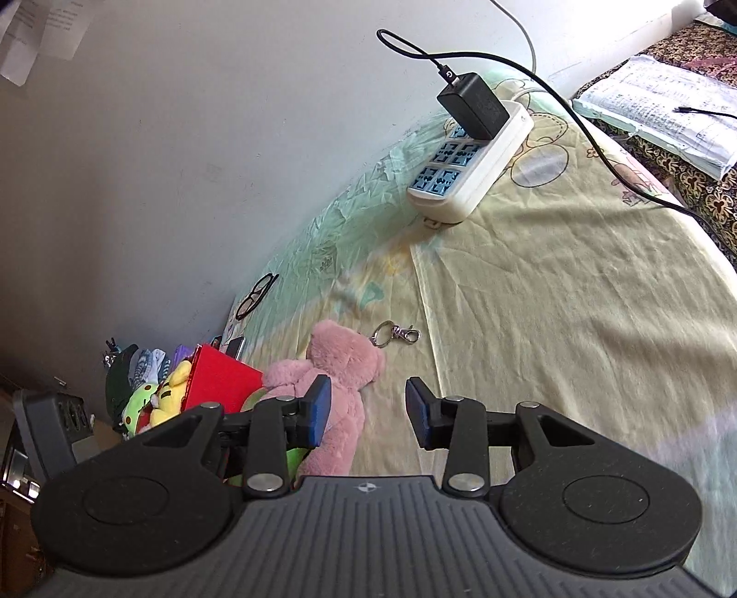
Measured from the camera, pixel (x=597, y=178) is 9.0 in away.
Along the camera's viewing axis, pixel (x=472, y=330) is 10.3 in out.
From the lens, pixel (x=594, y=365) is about 6.8 in away.
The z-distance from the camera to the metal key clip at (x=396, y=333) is 12.6 in.
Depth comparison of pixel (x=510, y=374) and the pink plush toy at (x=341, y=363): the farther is the pink plush toy at (x=341, y=363).
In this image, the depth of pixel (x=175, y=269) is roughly 30.0 in.
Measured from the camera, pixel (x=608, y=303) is 7.2 in away.
